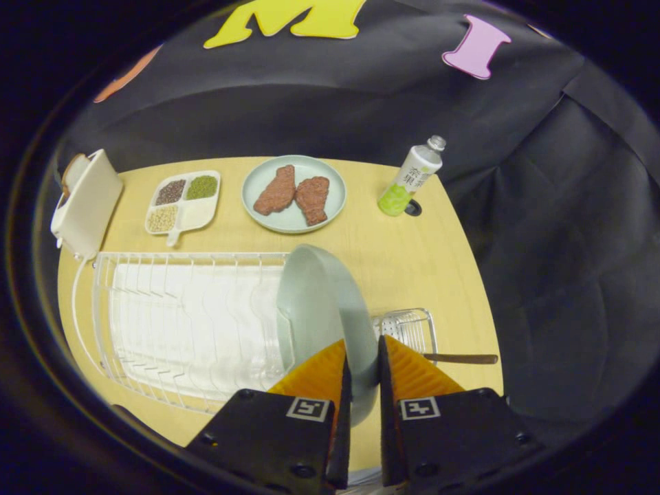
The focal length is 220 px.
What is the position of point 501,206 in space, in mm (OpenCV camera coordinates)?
(663, -196, 665)

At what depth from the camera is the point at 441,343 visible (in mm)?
357

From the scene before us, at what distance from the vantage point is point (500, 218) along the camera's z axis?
0.678 metres

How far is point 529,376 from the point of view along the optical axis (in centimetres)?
45.5

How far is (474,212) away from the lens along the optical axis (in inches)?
31.67

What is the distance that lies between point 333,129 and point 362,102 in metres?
0.122

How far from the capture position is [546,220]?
18.79 inches

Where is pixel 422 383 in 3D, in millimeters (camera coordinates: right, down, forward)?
(40, 73, 77)

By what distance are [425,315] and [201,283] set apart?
41.3 cm

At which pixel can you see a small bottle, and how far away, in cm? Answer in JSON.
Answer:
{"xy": [410, 177], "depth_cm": 36.3}

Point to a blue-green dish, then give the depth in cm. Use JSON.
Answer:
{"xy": [294, 194], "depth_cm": 44.9}

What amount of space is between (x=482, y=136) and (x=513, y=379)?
116.2 cm

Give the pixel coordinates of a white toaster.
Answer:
[86, 203]

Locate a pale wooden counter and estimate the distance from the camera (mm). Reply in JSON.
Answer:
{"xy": [402, 268], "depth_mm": 432}

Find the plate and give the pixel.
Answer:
[320,309]

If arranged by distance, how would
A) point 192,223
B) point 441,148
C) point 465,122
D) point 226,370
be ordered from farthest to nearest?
point 465,122
point 192,223
point 441,148
point 226,370

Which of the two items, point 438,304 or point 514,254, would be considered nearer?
point 438,304

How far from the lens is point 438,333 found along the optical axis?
1.206 ft

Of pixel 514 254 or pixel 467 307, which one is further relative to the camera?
pixel 514 254

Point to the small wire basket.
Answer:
(410, 328)

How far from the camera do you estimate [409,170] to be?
35.5 centimetres

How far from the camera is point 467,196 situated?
828mm

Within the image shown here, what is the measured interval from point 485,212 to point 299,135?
78.6 cm
